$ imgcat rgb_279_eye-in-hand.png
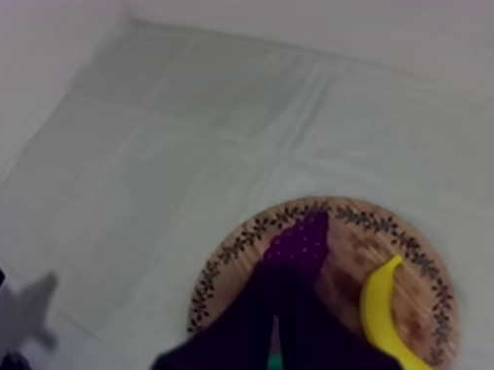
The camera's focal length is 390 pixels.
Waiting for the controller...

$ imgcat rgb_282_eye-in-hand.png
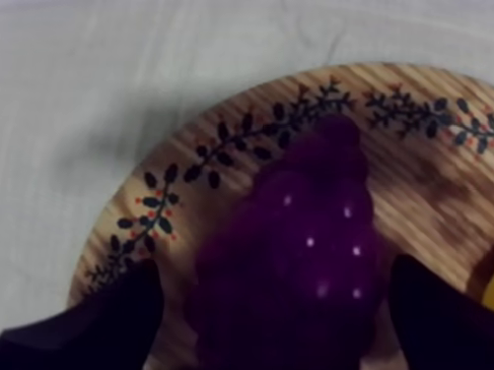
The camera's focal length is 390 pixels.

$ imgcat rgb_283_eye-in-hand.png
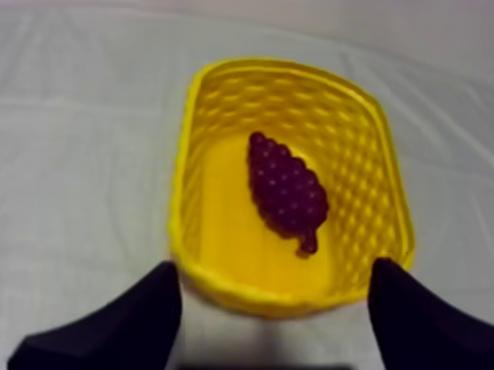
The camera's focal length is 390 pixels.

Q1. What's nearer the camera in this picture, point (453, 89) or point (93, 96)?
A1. Point (93, 96) is nearer the lens.

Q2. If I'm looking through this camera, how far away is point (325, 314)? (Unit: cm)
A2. That's 33.5 cm.

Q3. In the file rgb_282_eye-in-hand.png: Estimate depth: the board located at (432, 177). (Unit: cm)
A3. Depth: 14.7 cm.

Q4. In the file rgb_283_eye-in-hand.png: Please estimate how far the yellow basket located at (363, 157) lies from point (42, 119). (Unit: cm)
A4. Somewhere around 34.9 cm.

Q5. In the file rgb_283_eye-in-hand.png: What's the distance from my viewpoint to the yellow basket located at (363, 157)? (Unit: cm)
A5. The depth is 35.8 cm.

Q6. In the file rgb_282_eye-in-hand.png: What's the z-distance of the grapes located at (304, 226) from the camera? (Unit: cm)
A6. Estimated at 11.1 cm.

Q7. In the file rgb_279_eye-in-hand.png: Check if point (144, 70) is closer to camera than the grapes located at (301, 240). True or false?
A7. False

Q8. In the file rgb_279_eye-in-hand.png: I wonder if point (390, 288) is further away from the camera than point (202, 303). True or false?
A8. False

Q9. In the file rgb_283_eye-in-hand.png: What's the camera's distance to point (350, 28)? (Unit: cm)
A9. 51.9 cm.

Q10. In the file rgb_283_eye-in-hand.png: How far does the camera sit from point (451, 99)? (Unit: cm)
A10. 53.7 cm or so.

